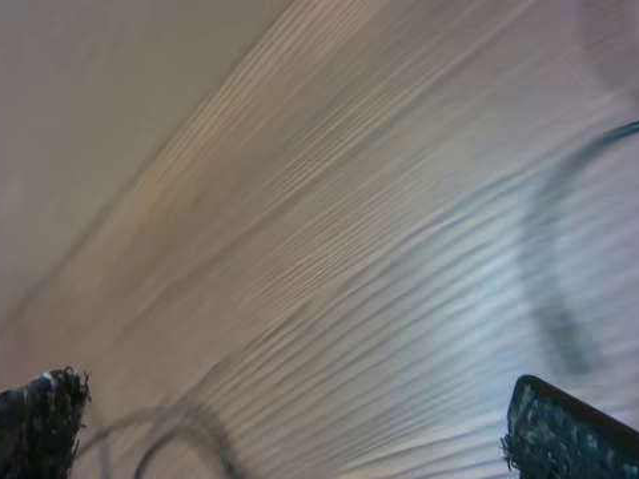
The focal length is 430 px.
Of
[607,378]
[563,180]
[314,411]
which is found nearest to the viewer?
[607,378]

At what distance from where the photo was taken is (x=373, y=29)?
13.71 inches

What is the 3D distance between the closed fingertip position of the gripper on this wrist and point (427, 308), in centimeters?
21.4

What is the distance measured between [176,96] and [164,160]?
3.15 inches

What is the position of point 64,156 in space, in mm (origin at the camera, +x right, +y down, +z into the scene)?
(-279, -91, 457)

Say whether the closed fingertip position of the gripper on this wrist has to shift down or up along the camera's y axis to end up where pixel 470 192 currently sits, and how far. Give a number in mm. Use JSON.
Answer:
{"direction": "up", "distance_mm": 65}

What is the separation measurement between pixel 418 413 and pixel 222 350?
0.191 metres

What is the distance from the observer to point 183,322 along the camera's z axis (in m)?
0.436

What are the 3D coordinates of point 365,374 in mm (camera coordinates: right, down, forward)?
(33, 98, 314)

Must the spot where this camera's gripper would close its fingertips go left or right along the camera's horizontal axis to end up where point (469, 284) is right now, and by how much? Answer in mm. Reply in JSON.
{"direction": "right", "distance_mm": 100}

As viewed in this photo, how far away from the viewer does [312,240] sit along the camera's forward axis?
35.6 centimetres

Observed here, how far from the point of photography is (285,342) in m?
0.358

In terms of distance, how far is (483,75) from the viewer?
292 millimetres

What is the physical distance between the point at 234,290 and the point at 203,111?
0.668 feet

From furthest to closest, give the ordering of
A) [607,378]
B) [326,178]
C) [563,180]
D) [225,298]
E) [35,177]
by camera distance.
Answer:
[35,177] > [225,298] > [326,178] > [563,180] > [607,378]

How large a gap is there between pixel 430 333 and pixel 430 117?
151 millimetres

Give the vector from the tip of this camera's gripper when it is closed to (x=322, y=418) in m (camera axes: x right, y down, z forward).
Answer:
(0.007, 0.102, 0.234)

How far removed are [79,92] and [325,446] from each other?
0.385m

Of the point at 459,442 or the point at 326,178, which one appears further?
the point at 326,178

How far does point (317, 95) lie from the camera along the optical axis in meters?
0.373

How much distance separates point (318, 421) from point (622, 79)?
29.8 centimetres

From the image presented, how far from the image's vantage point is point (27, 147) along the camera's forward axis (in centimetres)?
42.9

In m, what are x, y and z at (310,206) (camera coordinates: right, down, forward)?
(-0.008, -0.027, 0.361)

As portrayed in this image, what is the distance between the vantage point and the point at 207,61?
0.427 m

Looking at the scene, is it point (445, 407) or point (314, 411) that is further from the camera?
point (314, 411)

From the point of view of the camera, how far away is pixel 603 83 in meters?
0.253

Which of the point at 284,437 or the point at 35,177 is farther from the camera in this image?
the point at 35,177
